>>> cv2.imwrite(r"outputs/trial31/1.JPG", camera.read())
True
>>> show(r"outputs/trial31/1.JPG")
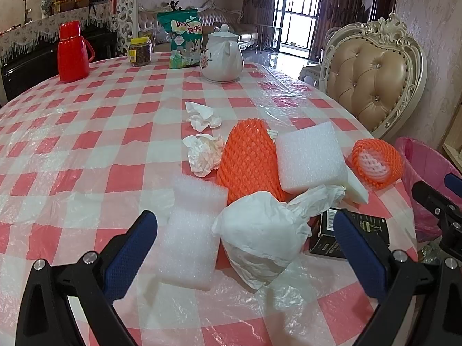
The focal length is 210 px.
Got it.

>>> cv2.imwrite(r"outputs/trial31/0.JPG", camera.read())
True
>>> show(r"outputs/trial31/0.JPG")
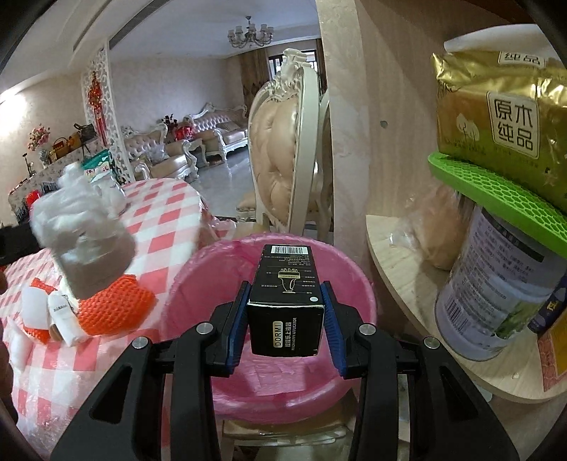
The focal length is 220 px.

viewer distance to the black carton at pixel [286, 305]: 0.10 m
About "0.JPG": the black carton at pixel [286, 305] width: 0.04 m
